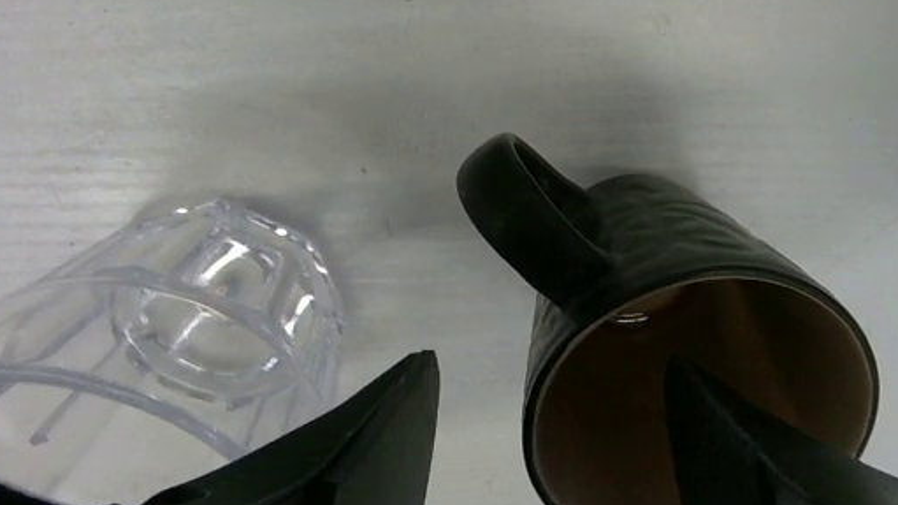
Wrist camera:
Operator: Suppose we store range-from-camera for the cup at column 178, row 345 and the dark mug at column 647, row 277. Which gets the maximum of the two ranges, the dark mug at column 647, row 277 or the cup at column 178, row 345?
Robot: the cup
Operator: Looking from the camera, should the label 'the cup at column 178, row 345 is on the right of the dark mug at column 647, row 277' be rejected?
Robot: yes
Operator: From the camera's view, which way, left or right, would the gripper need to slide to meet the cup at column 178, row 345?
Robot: left
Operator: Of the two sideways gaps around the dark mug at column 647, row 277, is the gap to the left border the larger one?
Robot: yes
